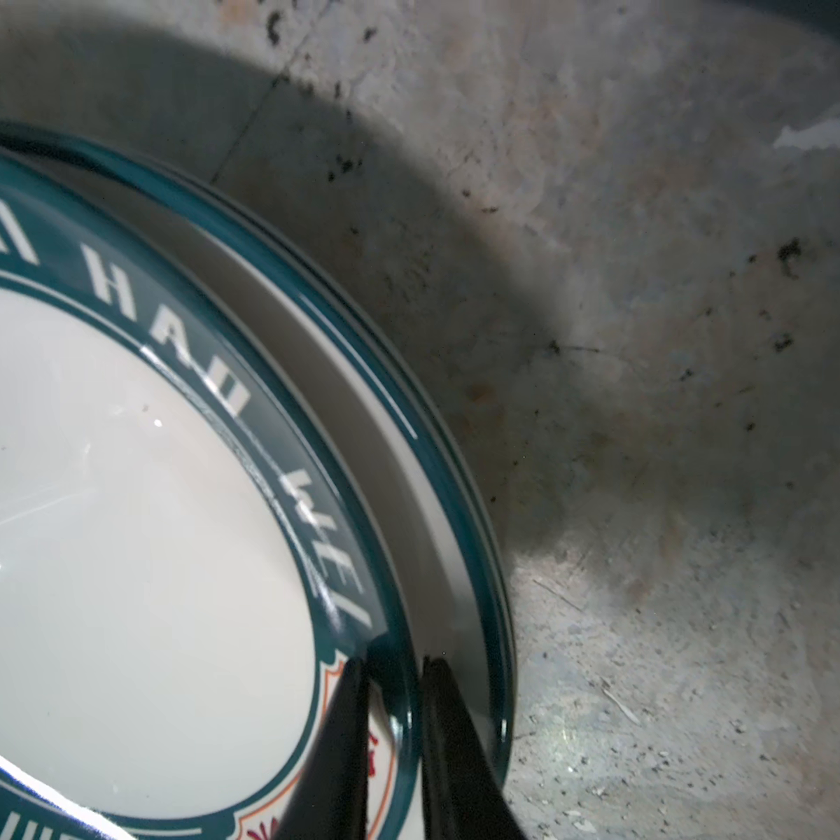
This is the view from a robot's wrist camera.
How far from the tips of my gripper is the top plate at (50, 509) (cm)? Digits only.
9.1
